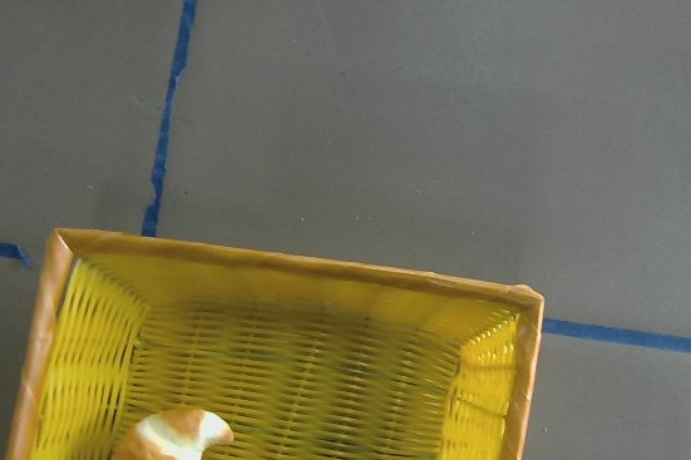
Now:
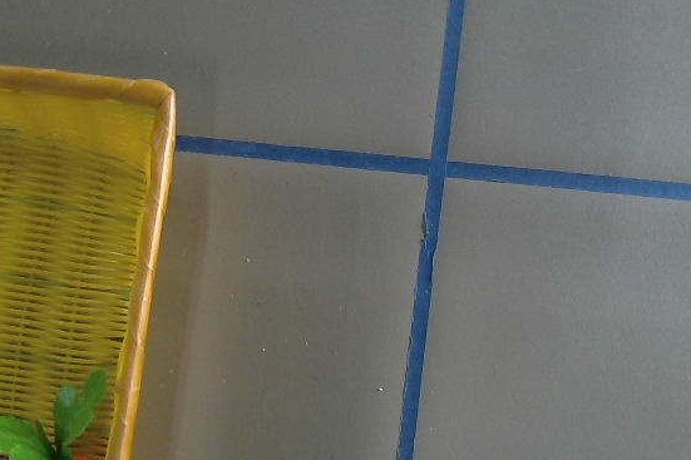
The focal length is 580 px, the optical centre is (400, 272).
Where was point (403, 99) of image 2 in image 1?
out of view
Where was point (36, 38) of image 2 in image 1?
[347, 209]
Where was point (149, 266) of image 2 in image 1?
[518, 458]
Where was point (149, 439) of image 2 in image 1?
out of view
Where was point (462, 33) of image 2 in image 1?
out of view
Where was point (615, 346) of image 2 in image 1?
out of view
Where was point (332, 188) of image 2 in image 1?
[628, 365]
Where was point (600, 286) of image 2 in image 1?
out of view
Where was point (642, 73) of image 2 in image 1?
out of view
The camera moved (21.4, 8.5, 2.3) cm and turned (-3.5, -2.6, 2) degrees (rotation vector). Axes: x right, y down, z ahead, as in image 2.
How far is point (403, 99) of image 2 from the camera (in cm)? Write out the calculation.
Match in image 1: out of view, so can't triangulate
Depth by eye ≈ 35.9 cm
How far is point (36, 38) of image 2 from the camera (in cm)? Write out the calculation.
Match in image 1: (347, 209)
Lens distortion: small
Corrected for the turn = (347, 209) rotated by (3.5, 2.6, -2) degrees = (370, 175)
Disparity in x = 370 - 36 = 334 px
Pixels from centre = 370 - 400 = -30 px
Depth = (focal length × move right - pixels from centre × move ahead) / disparity = (580 × 21.4 - (-30) × 2.3) / 334 = (12412 - (-69)) / 334 = 12481 / 334 = 37.4 cm
